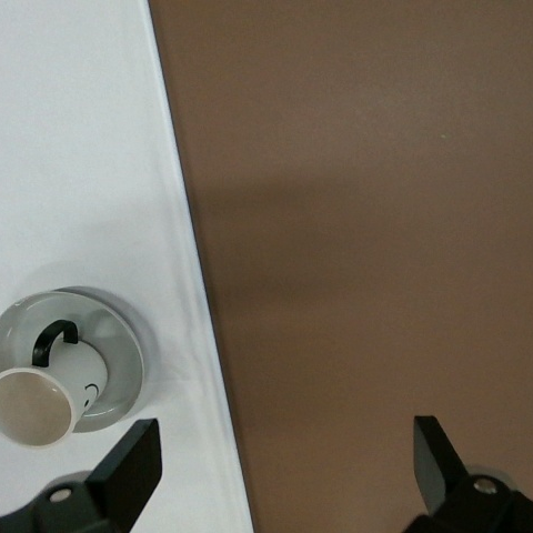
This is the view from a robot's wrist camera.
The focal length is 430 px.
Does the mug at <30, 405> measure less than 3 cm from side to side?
no
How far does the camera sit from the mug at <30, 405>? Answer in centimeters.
Looks like 45.3 cm.
